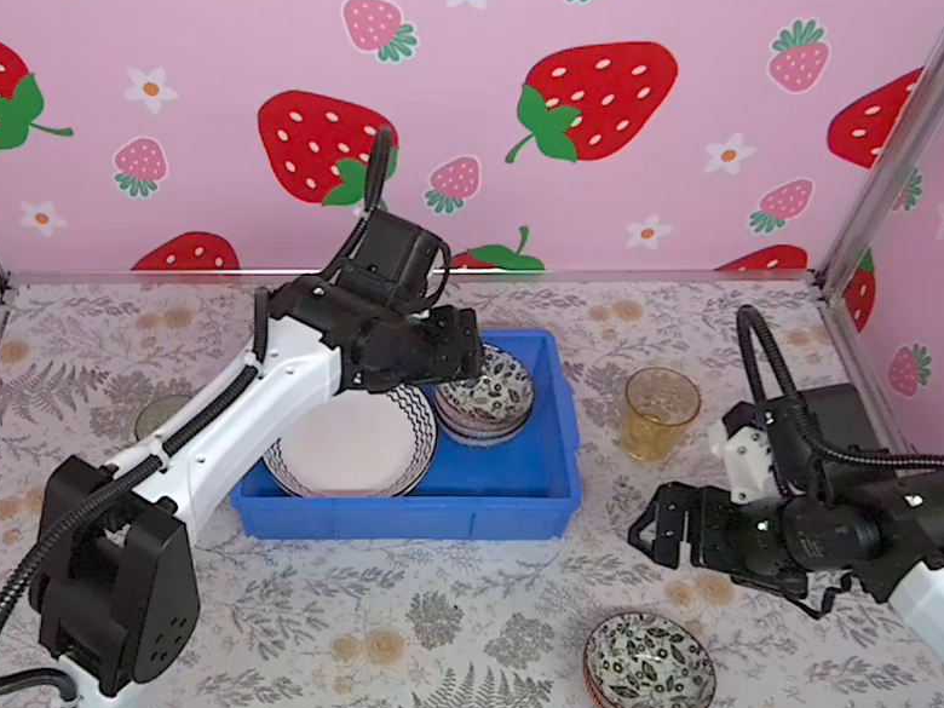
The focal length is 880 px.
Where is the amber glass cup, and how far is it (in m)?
(649, 419), 0.991 m
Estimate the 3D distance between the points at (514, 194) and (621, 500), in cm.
42.4
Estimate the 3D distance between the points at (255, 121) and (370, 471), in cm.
45.4
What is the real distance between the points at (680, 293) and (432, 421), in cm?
45.1
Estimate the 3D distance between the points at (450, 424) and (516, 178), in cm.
35.8
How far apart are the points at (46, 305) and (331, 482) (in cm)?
50.6
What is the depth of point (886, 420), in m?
1.149
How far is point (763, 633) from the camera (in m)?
0.917
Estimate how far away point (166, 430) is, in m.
0.561
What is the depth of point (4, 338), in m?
1.179
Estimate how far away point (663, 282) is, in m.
1.239
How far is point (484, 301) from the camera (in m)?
1.217
